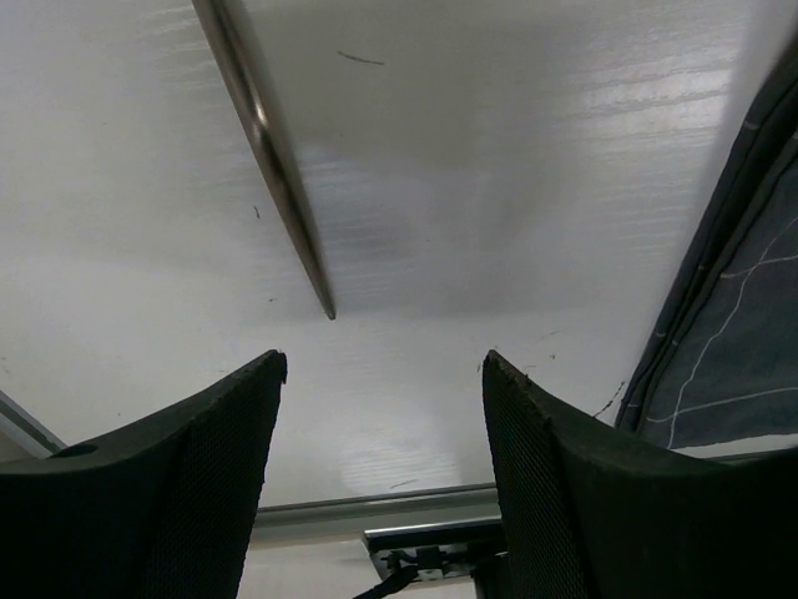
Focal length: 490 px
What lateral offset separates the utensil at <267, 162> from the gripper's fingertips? For the utensil at <267, 162>: 3.1 cm left.
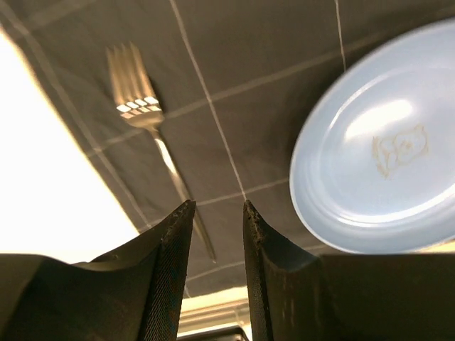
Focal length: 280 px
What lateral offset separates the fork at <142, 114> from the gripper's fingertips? For the fork at <142, 114>: 5.8 cm left.
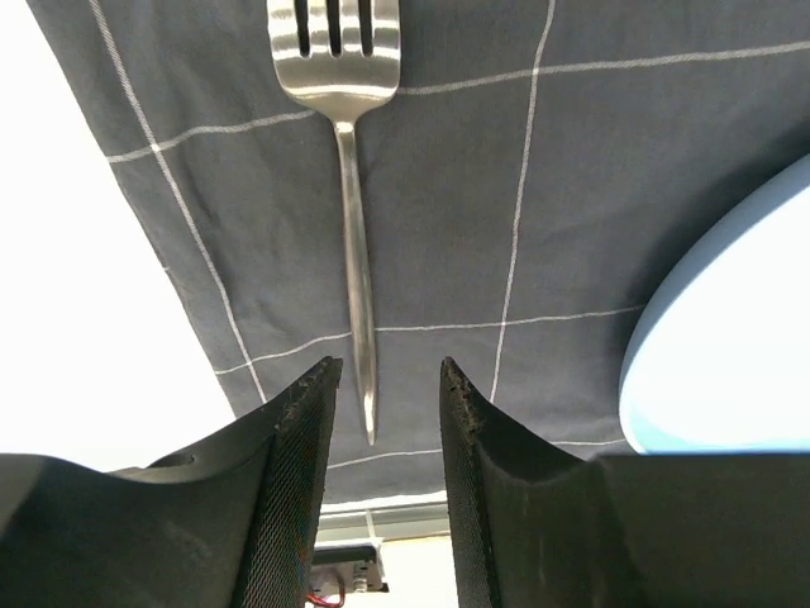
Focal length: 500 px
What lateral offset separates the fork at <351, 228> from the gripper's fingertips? For the fork at <351, 228>: 1.0 cm left.
